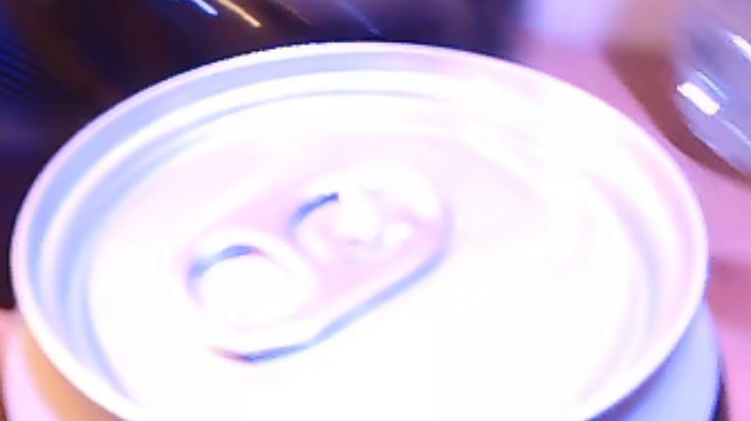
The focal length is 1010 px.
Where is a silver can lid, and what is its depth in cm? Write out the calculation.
Position in the image: (341, 258)
Edges: (12, 260), (707, 260)
Span in the image = 707 - 12 = 695 px
Real span ~ 5.8 cm
Depth = focal length * real span / span in the image = 1010 * 5.8 / 695 = 8.4 cm
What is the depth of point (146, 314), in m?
0.09
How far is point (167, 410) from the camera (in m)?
0.08
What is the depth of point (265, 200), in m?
0.10
